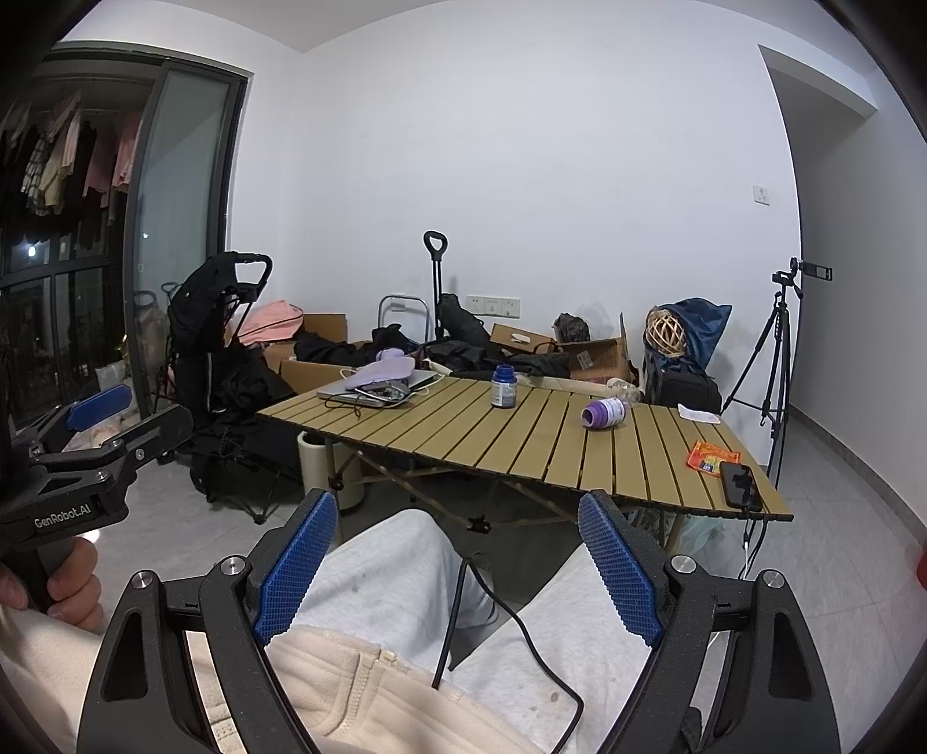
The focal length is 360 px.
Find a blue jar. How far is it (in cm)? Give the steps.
Position in the image: (503, 391)
Opposite edges: (503, 364), (503, 408)
Apparent size = 408 - 364 = 44 px
Physical size ≈ 10.6 cm
Depth = focal length × physical size / apparent size = 360 × 10.6 / 44 = 86.7 cm
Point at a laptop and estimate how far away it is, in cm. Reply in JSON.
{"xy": [420, 378], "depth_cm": 103.7}
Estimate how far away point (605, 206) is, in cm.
130.8
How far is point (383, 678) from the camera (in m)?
0.192
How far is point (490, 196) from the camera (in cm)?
148.1
